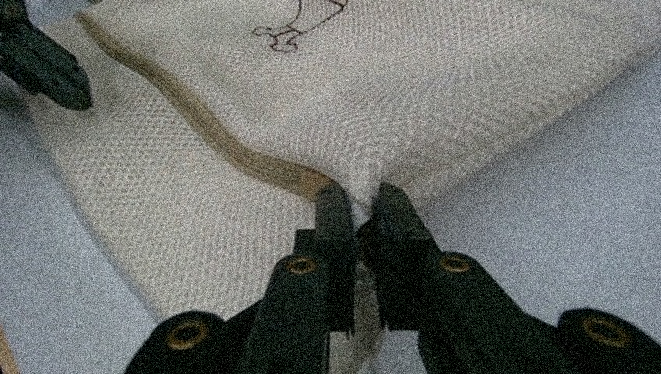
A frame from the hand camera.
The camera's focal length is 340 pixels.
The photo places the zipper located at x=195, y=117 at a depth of 8.4 in.
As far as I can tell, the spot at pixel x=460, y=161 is 5.9 in from the camera.
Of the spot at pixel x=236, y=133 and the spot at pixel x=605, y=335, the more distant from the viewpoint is the spot at pixel x=236, y=133.
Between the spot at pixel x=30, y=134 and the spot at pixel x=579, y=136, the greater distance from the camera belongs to the spot at pixel x=30, y=134.
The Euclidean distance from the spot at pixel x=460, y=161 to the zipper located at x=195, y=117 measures 6.2 in.
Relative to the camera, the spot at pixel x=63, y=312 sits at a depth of 6.1 in.
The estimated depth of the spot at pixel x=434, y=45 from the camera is 8.8 in.
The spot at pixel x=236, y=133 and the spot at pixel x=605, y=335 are 7.2 in apart.
